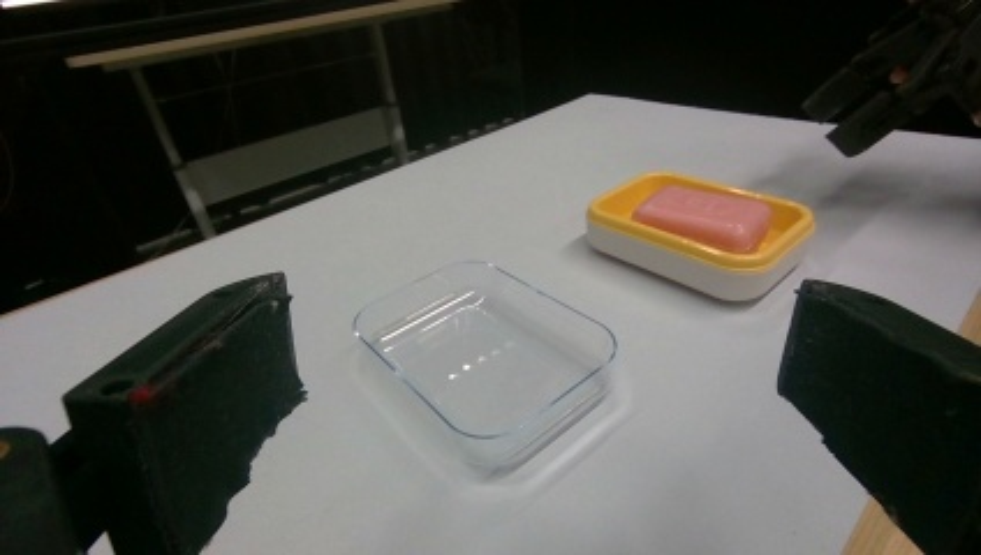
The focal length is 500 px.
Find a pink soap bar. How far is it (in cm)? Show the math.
Pixel: (716, 218)
Edge pixels: (645, 201), (764, 231)
Size in pixels = √((764 − 645)² + (231 − 201)²) = 123 px
Real size ≈ 7.5 cm
Depth = focal length × real size ÷ size in pixels = 500 × 7.5 ÷ 123 = 30.5 cm
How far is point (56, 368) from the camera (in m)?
0.33
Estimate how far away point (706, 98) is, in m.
0.91
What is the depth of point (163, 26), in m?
1.03
